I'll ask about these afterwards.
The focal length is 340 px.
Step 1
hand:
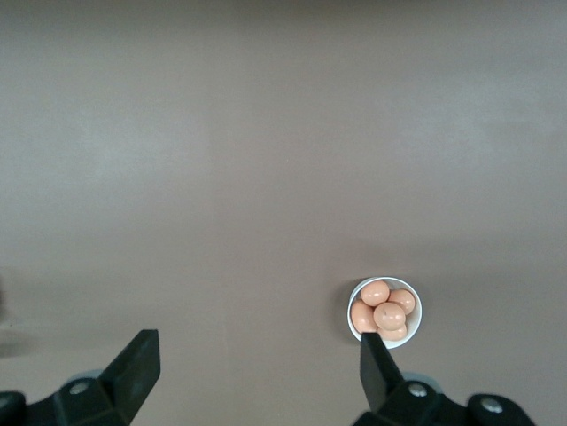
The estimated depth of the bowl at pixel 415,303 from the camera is 55.4 centimeters.
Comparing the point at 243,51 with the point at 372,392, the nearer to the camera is the point at 372,392.
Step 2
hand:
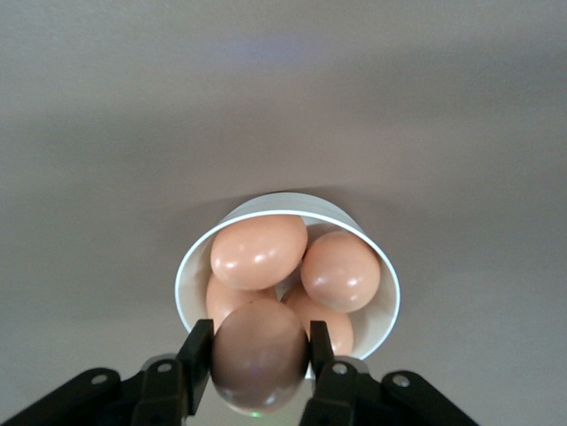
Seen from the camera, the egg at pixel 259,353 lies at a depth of 12.8 centimeters.
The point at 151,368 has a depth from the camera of 11.5 centimeters.
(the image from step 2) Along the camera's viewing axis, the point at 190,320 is 19.7 centimeters out.
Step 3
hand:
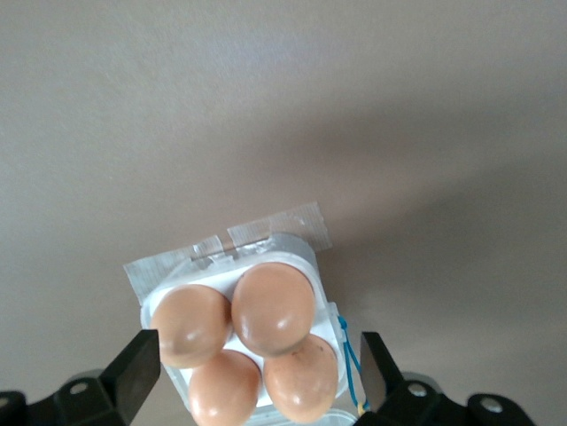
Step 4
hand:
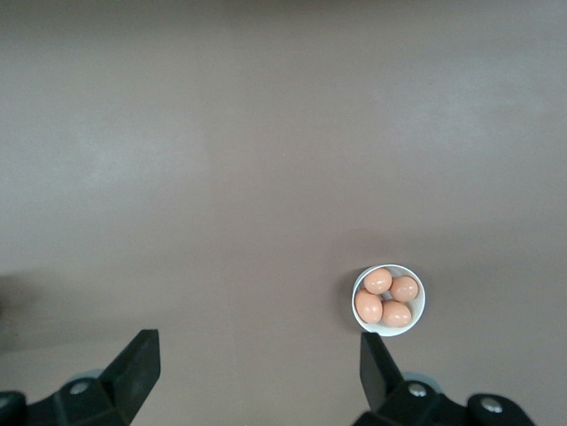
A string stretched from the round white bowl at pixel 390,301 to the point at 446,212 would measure 17.9 centimeters.
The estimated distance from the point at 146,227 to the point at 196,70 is 26.8 centimeters.
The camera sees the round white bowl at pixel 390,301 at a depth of 56.1 centimeters.
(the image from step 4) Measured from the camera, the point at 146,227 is 56.9 centimeters away.
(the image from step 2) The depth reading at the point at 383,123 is 17.9 centimeters.
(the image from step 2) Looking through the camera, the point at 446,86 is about 16.9 centimeters away.
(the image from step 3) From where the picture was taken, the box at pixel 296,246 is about 19.8 centimeters away.
